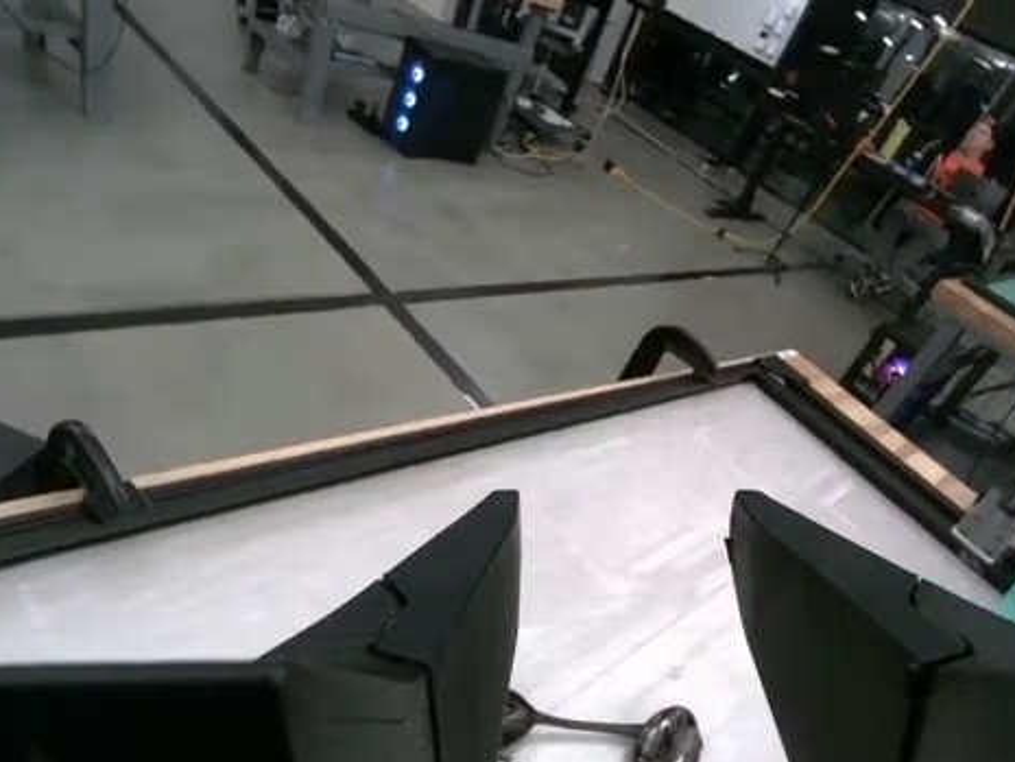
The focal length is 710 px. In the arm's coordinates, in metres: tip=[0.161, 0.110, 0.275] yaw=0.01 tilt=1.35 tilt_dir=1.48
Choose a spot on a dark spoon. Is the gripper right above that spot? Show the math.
Dark spoon: pixel (669, 739)
Where the gripper would land: below the image
Gap right in the image ≈ 0.170 m
Gap up in the image ≈ 0.146 m
Image right, in the arm's axes = (cos(yaw), sin(yaw)) = (cos(0.01), sin(0.01)) = (1.000, 0.010)
Image up, in the arm's axes = (-sin(yaw), cos(yaw)) = (-0.010, 1.000)
Move = gap right × image right + gap up × image up = 0.170 × (1.000, 0.010) + 0.146 × (-0.010, 1.000) = (0.169, 0.148) m
New position = tip + move = (0.161, 0.110) + (0.169, 0.148) = (0.330, 0.258) m
Length of the move = √(0.169² + 0.148²) = 0.225 m
Lined up (within 0.02 m)? 0.225 ≥ 0.02, so no
